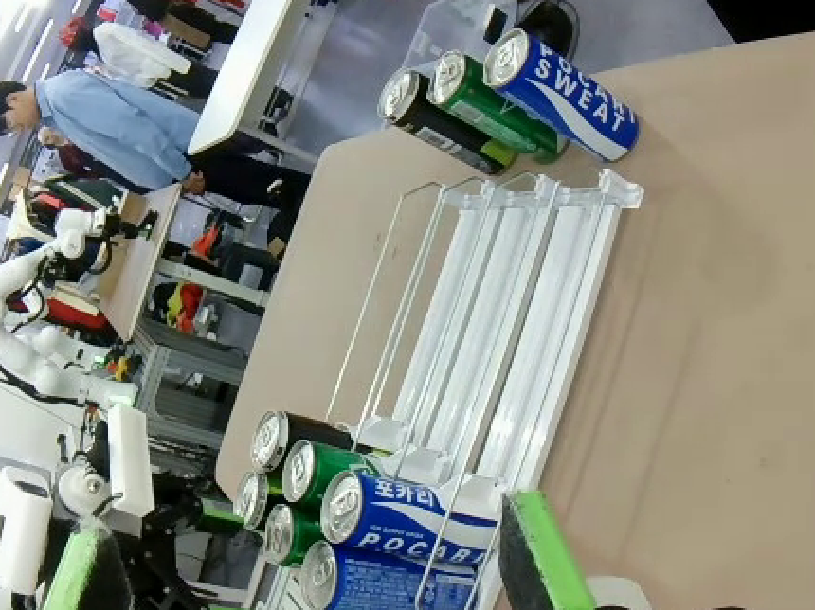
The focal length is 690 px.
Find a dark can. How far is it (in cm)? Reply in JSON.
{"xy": [406, 107], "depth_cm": 59.9}
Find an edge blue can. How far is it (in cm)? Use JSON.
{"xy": [533, 74], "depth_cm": 48.7}
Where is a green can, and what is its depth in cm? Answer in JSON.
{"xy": [461, 93], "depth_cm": 56.1}
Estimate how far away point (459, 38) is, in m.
2.484
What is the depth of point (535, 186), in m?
0.626
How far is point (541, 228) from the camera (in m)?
0.585
